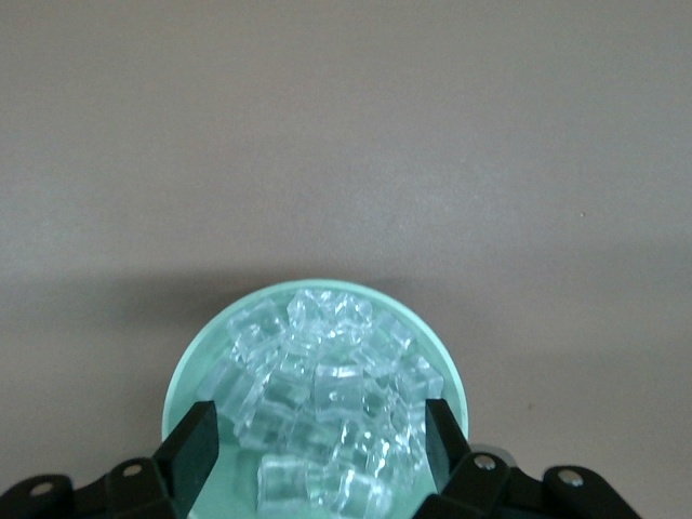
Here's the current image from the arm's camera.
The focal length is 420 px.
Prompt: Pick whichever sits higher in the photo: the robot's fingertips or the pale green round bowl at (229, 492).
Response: the robot's fingertips

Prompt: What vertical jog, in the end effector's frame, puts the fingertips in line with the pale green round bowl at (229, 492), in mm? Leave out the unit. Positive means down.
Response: 53

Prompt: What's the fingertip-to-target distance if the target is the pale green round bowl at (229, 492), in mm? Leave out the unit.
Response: 75

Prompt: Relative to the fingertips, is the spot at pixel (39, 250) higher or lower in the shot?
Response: higher

